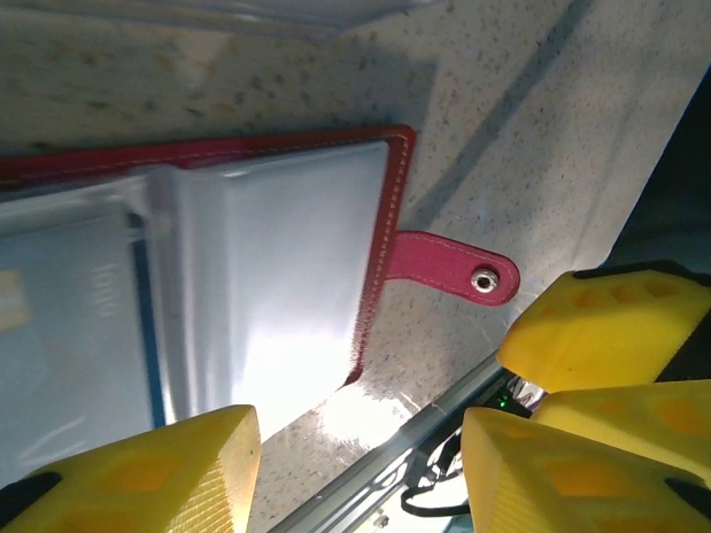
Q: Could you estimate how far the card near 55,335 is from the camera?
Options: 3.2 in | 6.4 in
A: 3.2 in
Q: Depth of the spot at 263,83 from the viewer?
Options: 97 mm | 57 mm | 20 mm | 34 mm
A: 97 mm
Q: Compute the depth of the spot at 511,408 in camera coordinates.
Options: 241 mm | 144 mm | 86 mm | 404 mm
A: 404 mm
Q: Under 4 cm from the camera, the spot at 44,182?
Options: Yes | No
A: No
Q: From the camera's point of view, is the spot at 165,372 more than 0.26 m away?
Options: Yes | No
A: No
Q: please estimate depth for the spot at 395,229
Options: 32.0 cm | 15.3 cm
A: 15.3 cm
